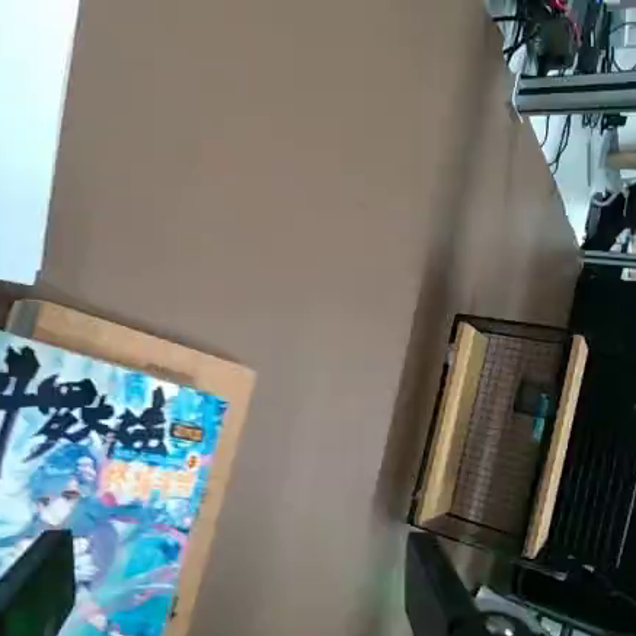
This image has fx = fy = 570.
**What's the camera's distance to the cover near 44,481, in m?**
It's roughly 0.23 m from the lens.

**Do I correct left or right to get aligned with the cover near 44,481?**
Left, I think.

